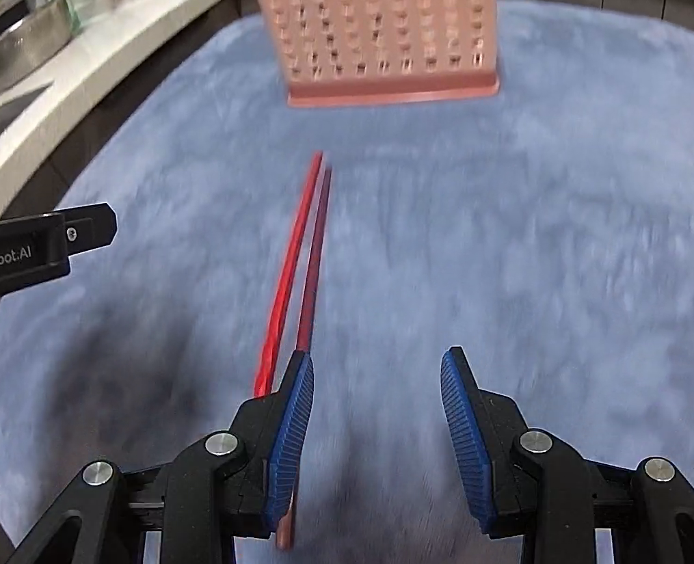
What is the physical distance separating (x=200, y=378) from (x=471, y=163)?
8.51 inches

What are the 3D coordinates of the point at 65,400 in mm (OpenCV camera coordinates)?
(-190, 82, 231)

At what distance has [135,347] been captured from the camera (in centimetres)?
24.2

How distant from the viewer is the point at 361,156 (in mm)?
293

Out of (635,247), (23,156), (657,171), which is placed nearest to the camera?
(635,247)

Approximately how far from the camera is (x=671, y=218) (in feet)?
0.68

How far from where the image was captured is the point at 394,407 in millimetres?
191

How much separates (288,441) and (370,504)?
10.5 centimetres

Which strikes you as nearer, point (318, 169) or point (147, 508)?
point (147, 508)

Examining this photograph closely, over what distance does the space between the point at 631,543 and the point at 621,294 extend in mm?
171

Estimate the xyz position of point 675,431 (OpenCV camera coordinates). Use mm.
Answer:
(151, 73, 145)

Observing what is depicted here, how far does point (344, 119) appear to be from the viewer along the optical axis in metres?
0.33

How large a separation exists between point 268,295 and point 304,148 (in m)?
0.13

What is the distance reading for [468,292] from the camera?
0.707 ft

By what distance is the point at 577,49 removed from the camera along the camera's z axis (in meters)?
0.33

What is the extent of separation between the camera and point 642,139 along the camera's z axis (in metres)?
0.25

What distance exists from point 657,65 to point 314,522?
47.9 centimetres

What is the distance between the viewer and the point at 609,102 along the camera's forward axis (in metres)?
0.28

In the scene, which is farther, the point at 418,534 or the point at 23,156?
the point at 23,156

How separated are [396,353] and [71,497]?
16.5cm

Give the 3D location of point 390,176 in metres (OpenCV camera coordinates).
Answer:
(0.029, -0.070, 0.275)

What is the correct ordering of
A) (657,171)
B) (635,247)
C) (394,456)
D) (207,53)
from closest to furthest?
1. (394,456)
2. (635,247)
3. (657,171)
4. (207,53)

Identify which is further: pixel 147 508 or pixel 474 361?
pixel 474 361
